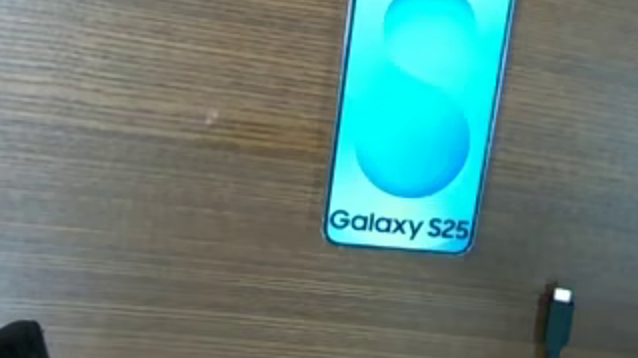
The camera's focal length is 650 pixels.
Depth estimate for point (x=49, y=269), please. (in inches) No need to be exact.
Roughly 12 inches.
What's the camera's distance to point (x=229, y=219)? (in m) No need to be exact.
Roughly 0.30 metres.
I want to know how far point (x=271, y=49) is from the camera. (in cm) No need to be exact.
Roughly 28 centimetres.
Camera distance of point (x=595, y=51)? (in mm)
Roughly 287 millimetres.
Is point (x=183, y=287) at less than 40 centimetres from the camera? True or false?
True.
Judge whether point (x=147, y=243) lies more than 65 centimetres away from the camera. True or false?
False.
